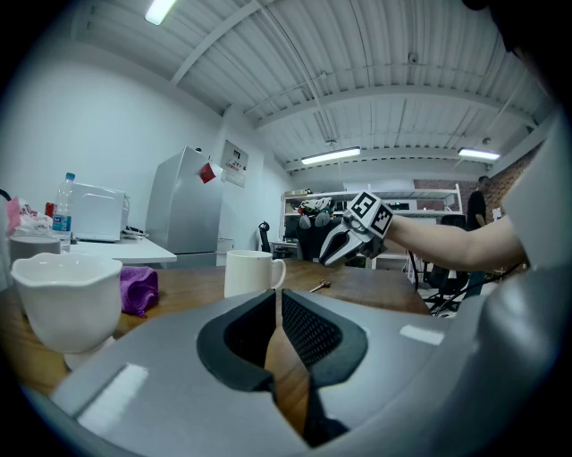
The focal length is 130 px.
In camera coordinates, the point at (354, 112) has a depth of 1.78 metres.
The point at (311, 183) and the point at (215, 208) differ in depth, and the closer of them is the point at (215, 208).
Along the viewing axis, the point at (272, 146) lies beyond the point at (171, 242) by 2.14 metres.
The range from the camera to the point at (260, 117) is 2.13 metres.
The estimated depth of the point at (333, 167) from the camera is 3.43 metres.
